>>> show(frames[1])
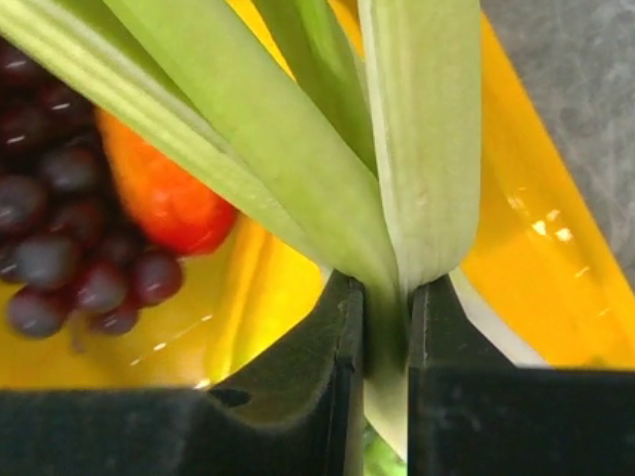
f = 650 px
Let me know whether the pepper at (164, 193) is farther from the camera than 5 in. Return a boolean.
true
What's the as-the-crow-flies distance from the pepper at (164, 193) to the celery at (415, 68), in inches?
7.0
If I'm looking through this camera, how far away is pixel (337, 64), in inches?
4.8
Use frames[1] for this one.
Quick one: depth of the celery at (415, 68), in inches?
3.9
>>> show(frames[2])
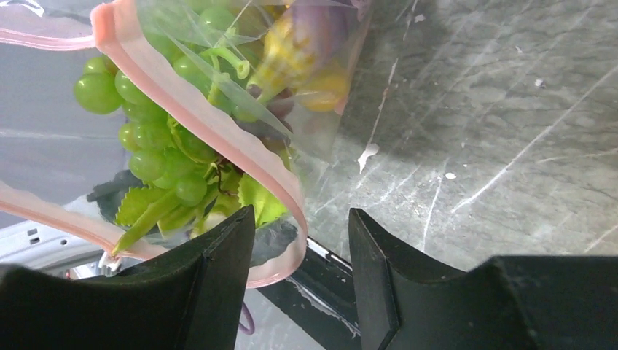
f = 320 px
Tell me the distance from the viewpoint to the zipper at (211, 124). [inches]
4.8
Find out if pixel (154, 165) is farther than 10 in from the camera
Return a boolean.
false
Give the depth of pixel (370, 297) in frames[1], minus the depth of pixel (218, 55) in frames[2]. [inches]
-1.5
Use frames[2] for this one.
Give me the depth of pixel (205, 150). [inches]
7.1
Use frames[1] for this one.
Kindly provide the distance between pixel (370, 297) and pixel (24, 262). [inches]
6.4
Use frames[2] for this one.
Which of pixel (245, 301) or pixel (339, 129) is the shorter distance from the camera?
pixel (339, 129)
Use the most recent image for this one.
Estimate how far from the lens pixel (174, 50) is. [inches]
5.9
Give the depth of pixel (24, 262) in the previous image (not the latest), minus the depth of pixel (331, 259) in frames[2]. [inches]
-4.9
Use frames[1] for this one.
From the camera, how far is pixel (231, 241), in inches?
12.2
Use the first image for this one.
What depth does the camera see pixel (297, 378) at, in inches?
3.3
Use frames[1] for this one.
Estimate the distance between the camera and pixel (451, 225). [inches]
4.6
